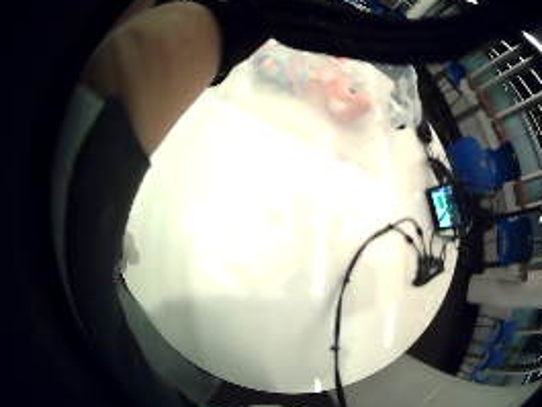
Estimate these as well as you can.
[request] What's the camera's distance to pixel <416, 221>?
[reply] 28.0 cm
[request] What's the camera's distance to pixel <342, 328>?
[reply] 22.9 cm
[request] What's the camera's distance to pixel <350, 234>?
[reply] 26.3 cm
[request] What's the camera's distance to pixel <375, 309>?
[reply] 23.8 cm
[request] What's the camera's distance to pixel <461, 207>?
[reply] 23.5 cm
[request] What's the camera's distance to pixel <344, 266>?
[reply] 25.1 cm
